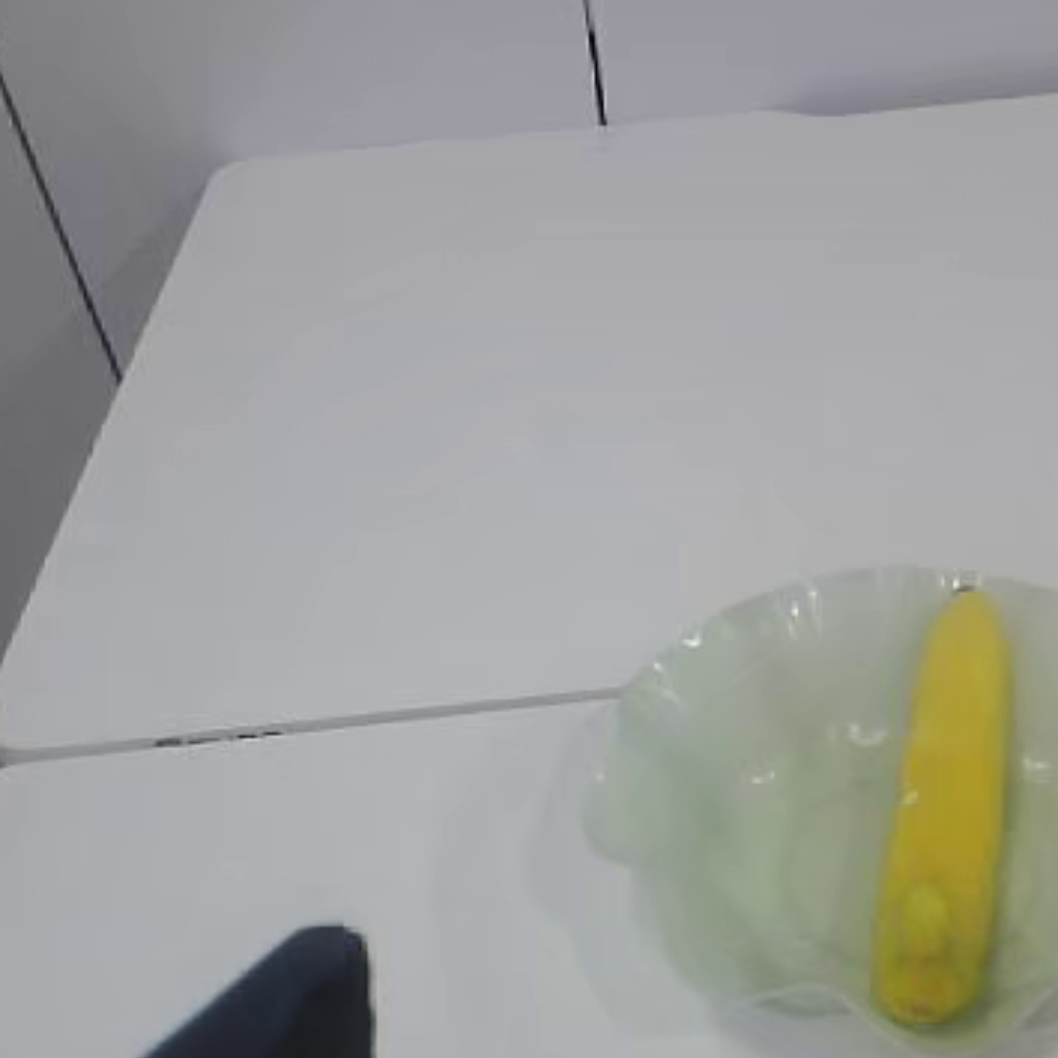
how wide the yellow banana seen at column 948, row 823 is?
36 millimetres
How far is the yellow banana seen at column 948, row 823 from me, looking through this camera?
495 millimetres
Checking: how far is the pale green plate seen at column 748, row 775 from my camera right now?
554 millimetres
